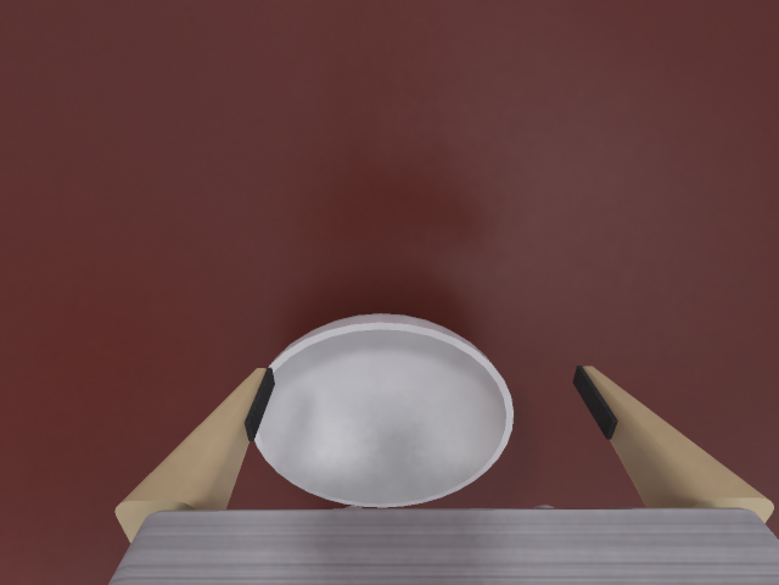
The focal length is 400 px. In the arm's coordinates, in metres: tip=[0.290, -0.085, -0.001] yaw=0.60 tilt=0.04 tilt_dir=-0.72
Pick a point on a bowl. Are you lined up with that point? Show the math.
Bowl: at (384, 412)
Going straight down, the gripper lands at: (418, 331)
Offset right in the picture ≈ -0.014 m
Offset up in the picture ≈ -0.069 m
Picture right, in the arm's axes = (cos(yaw), sin(yaw)) = (cos(0.60), sin(0.60)) = (0.825, 0.565)
Picture up, in the arm's axes = (-sin(yaw), cos(yaw)) = (-0.565, 0.825)
Move = offset right * picture right + offset up * picture up = -0.014 * (0.825, 0.565) + (-0.069) * (-0.565, 0.825) = (0.027, -0.065) m
New position = tip + move = (0.290, -0.085) + (0.027, -0.065) = (0.317, -0.150) m
Length of the move = sqrt(0.027^2 + (-0.065)^2) = 0.070 m
Lined up (within 0.02 m)? 0.070 >= 0.02, so no
